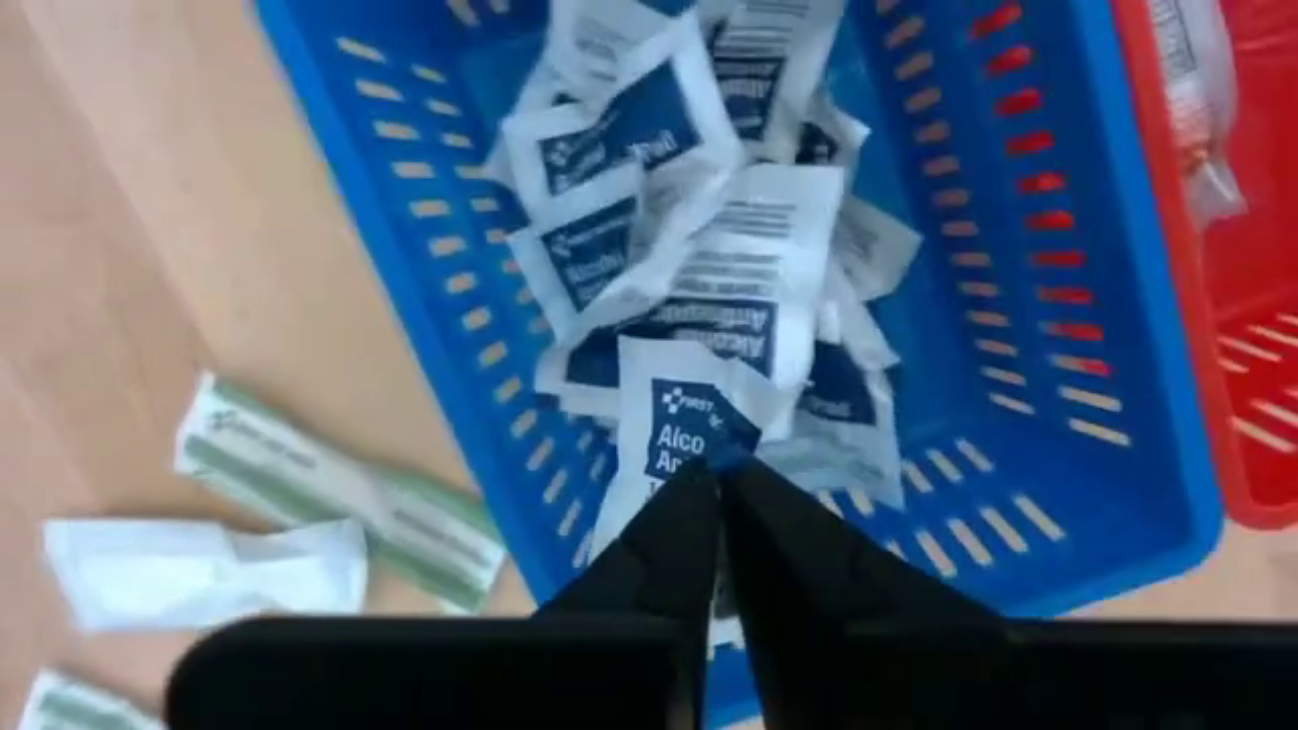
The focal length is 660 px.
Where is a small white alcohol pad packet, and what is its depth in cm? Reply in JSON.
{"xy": [155, 574], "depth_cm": 17.4}
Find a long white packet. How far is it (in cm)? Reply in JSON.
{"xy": [773, 41], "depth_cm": 12.1}
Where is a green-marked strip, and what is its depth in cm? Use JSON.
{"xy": [439, 578], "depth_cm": 17.4}
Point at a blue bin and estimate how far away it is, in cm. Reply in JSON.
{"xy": [1061, 489], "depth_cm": 12.9}
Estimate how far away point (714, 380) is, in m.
0.11
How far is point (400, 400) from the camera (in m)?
0.17
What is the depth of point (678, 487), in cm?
9.0
